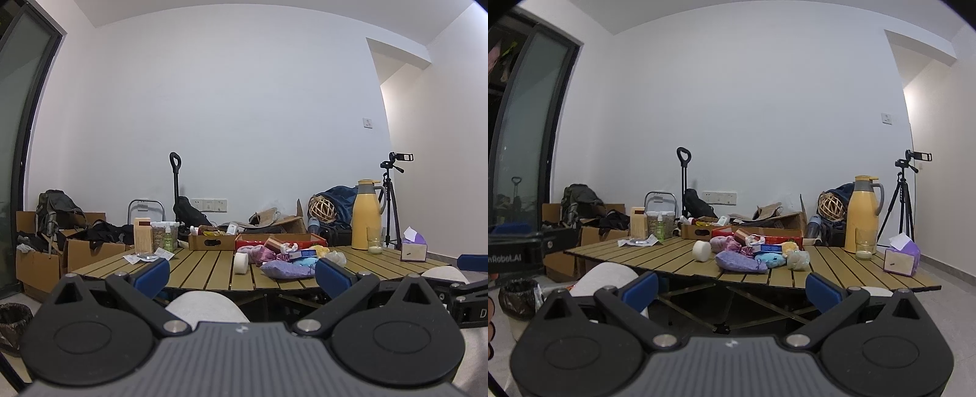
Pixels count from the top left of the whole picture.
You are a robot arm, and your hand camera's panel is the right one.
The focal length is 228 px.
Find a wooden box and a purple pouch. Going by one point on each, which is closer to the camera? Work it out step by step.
Wooden box: at (638, 223), depth ≈ 96.4 cm
Purple pouch: at (739, 262), depth ≈ 56.6 cm
Compare the depths: 56.6 < 96.4
Closer to the camera: purple pouch
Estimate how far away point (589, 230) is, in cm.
116.2
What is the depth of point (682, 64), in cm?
160.4
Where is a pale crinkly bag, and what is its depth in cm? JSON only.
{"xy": [799, 259], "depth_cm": 57.8}
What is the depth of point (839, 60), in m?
1.35
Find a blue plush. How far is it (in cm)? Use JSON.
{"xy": [771, 260], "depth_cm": 61.1}
